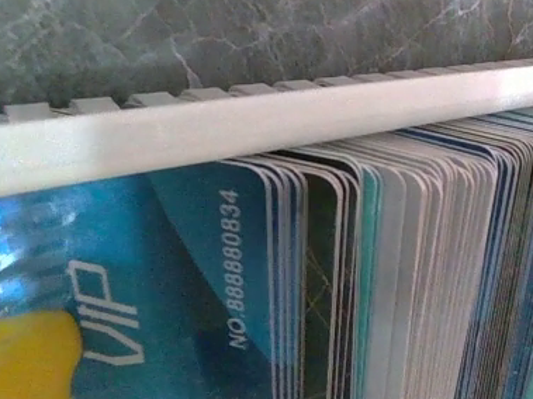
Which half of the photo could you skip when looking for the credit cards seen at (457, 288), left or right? left
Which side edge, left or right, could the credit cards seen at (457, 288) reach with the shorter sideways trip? right
